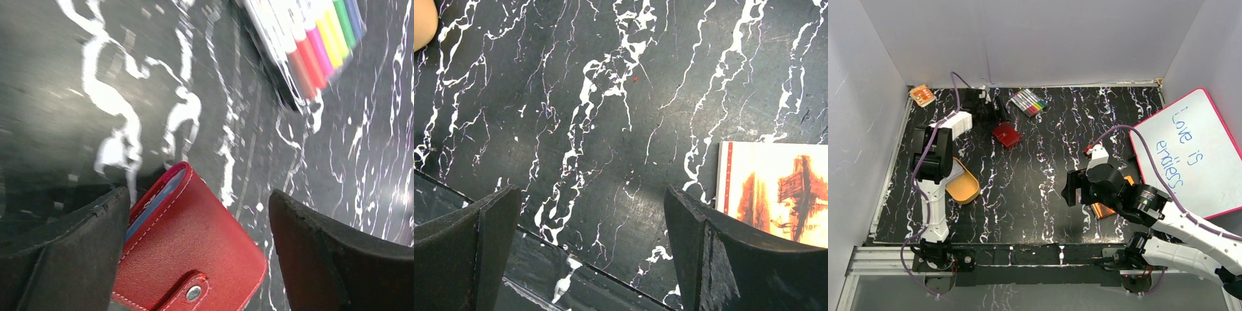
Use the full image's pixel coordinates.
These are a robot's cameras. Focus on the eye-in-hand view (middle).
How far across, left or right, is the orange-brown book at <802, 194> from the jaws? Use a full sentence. The lateral offset of the orange-brown book at <802, 194> from the gripper fingertips is 18.1 cm right.
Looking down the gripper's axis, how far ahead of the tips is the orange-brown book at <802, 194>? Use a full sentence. The remaining forward travel before the fingers are even with the orange-brown book at <802, 194> is 4.7 cm.
